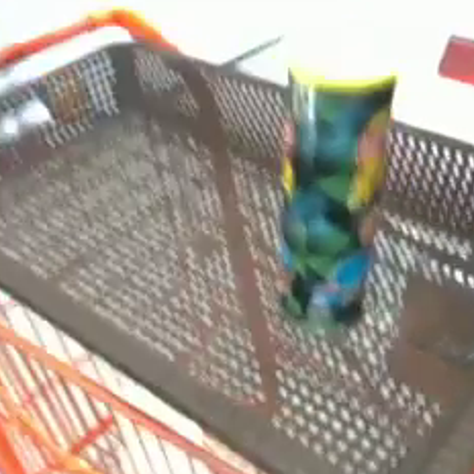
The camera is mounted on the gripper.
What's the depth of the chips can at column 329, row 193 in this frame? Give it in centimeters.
43 cm.
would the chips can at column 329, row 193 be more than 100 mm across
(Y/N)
N.
